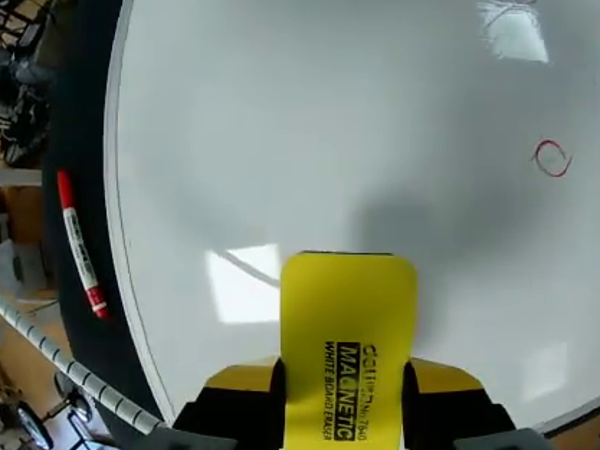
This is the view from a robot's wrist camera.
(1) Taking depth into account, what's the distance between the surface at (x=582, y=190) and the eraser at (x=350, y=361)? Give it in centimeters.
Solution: around 22.4 centimetres
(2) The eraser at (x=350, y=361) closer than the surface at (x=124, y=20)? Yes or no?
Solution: yes
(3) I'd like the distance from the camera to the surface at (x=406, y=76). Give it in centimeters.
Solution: around 18.0 centimetres
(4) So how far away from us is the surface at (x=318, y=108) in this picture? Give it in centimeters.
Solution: around 19.2 centimetres
